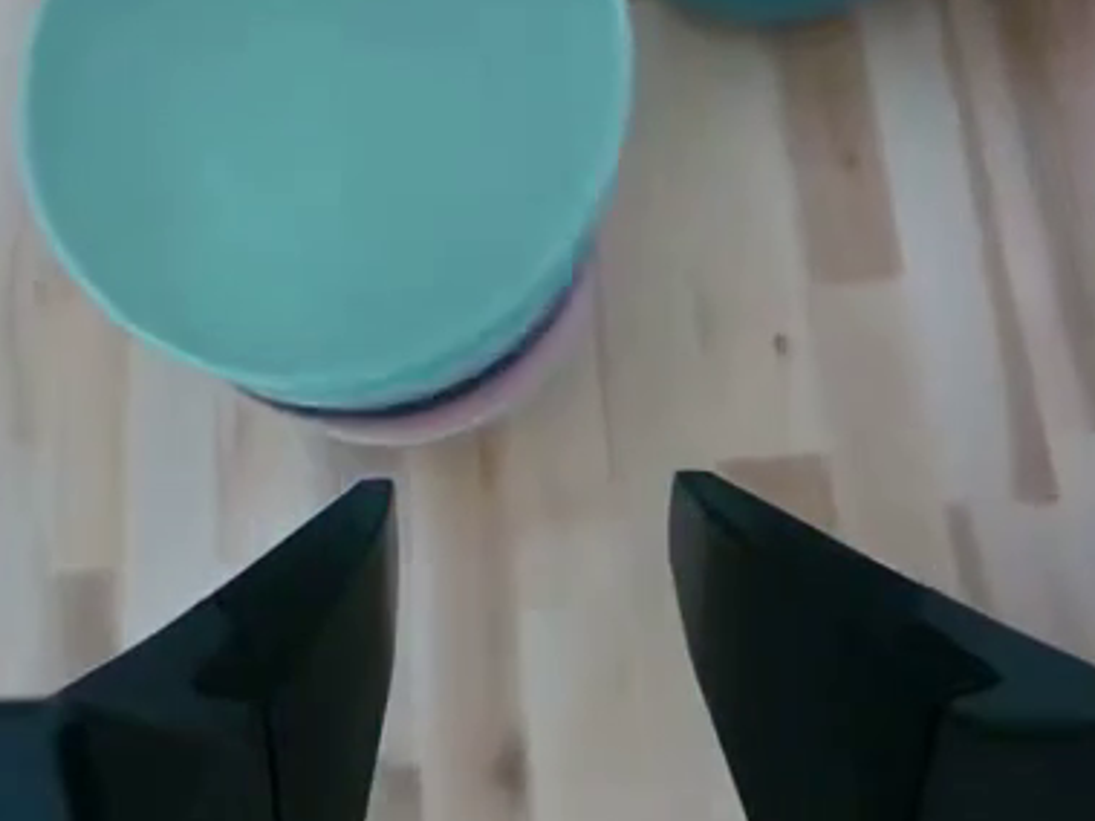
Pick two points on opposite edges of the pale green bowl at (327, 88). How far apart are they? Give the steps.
Physical size: about 14.8 cm
Edges: (21, 115), (625, 115)
Apparent size = 625 - 21 = 604 px
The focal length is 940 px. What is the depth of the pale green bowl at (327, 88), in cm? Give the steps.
Distance from the camera = focal length * physical size / apparent size = 940 * 14.8 / 604 = 23.0 cm
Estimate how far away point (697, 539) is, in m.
0.095
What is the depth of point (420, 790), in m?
0.380
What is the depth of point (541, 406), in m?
0.412
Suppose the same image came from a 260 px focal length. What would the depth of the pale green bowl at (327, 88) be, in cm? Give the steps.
Distance from the camera = focal length * physical size / apparent size = 260 * 14.8 / 604 = 6.4 cm
